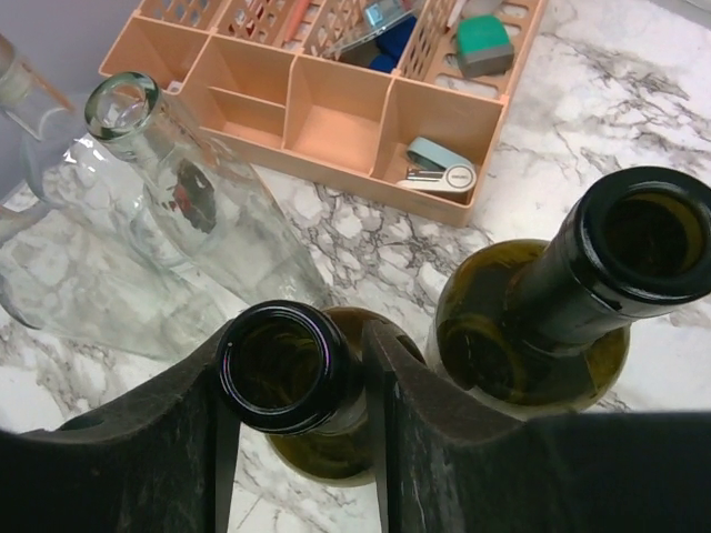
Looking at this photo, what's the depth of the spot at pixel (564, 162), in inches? about 16.5 in
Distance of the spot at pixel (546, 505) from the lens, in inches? about 1.4 in
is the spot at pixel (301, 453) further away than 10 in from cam no
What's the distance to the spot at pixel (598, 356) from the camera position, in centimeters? about 17.6 cm
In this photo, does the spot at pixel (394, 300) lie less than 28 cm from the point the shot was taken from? no
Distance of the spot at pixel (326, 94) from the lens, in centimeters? about 40.7 cm
